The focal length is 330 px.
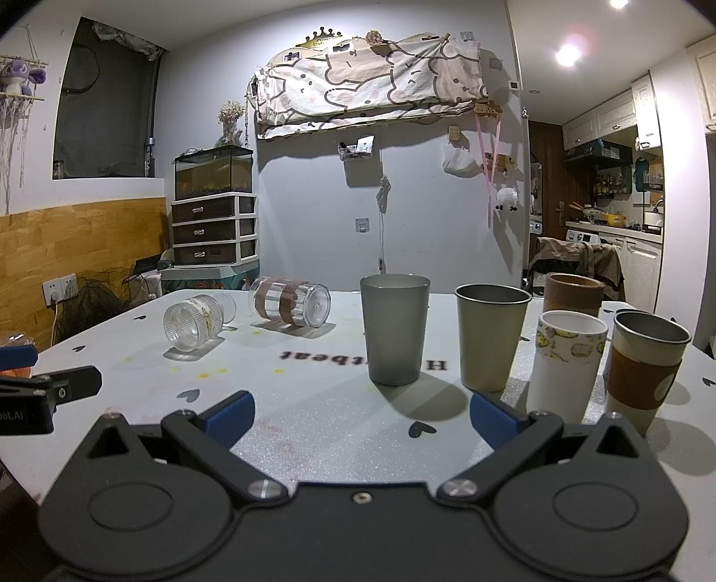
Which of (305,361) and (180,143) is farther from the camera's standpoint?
(180,143)

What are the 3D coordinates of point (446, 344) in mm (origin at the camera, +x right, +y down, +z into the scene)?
(118, 49, 476)

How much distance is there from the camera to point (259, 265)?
57.71 inches

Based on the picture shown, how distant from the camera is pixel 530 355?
0.42 metres

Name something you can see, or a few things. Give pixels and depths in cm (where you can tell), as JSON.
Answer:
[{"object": "brown band", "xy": [645, 369]}, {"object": "upright grey cup", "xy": [395, 329], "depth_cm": 34.5}]

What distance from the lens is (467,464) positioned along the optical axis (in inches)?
9.45

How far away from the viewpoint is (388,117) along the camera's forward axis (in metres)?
1.15

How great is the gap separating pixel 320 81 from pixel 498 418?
4.839 ft

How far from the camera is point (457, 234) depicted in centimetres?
127.7

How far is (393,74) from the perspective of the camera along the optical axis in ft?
3.61

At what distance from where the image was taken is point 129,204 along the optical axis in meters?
1.21

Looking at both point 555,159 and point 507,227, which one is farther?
point 555,159

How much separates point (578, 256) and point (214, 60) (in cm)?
195.2

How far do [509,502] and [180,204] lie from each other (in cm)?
150.0

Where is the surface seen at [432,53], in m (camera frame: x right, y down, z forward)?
(0.276, -1.059, 1.046)

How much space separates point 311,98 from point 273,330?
111.9cm

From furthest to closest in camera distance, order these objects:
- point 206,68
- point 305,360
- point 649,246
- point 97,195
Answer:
point 649,246
point 206,68
point 97,195
point 305,360

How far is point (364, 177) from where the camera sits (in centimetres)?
128.1
